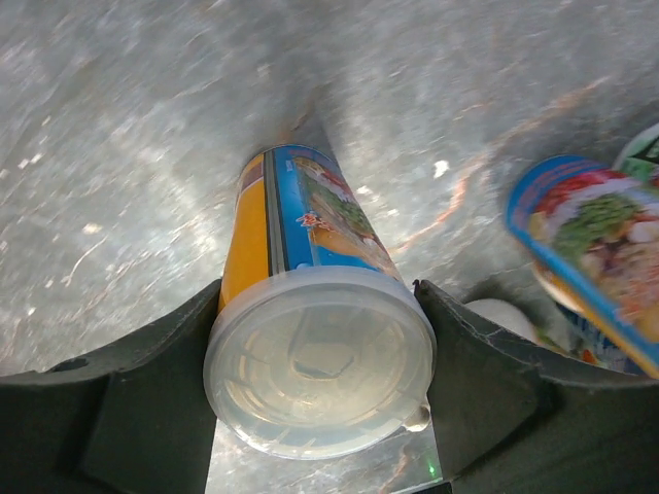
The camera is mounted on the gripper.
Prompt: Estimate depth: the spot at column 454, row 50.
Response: 0.207 m, roughly.

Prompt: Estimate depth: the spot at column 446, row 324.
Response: 0.115 m, roughly.

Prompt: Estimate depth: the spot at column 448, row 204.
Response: 0.250 m, roughly.

